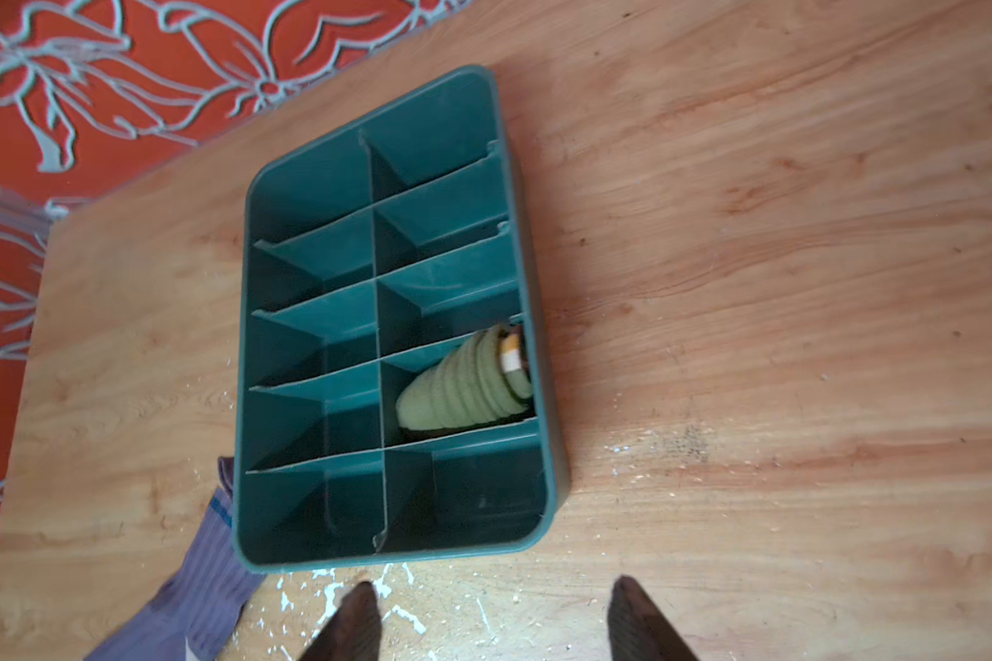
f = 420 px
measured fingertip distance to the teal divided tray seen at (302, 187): 38 centimeters
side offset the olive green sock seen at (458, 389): left: 2 centimeters
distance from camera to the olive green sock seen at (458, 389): 26 centimeters
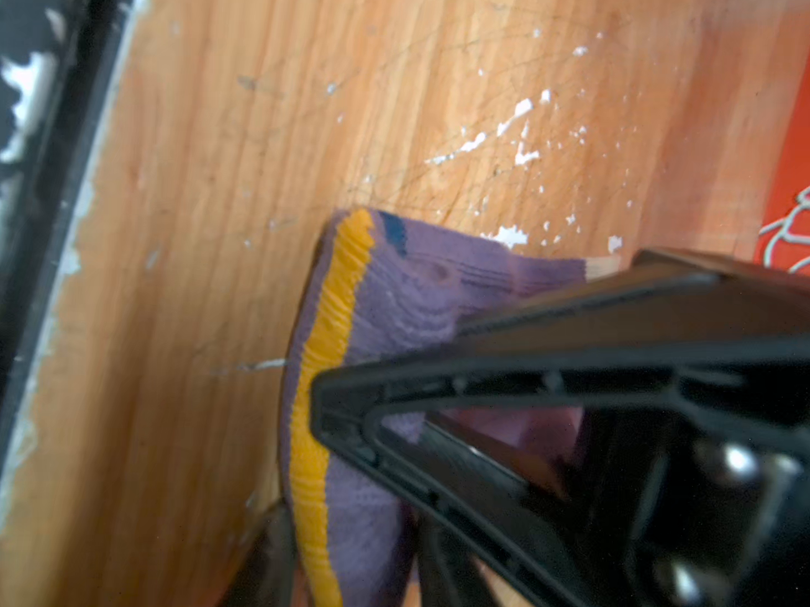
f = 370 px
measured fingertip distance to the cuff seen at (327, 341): 5 centimeters
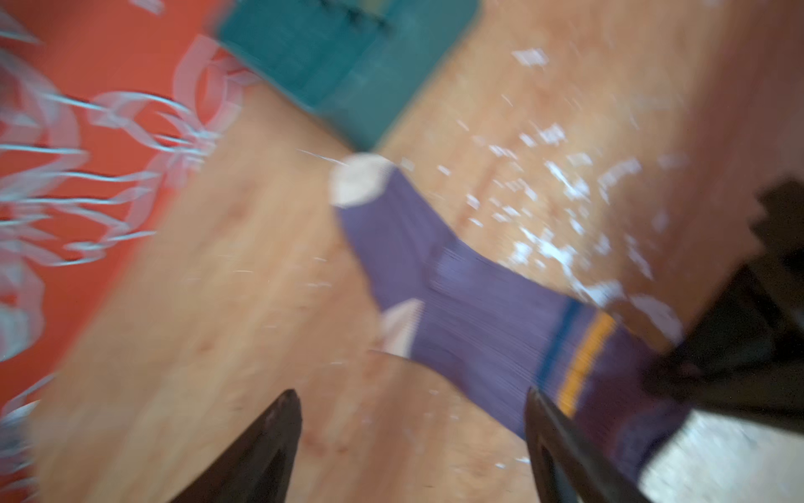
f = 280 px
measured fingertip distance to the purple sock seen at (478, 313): 14 centimeters
